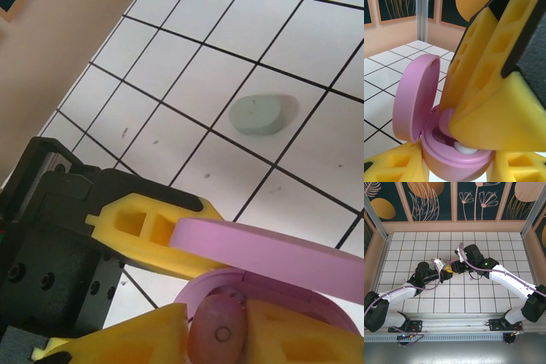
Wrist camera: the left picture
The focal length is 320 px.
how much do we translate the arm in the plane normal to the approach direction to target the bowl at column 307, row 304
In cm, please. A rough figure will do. Right 3 centimetres / up 0 centimetres
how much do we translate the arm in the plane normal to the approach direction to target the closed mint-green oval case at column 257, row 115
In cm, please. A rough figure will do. Right 5 centimetres / up 0 centimetres
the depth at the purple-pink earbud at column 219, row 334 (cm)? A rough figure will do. Around 8 centimetres
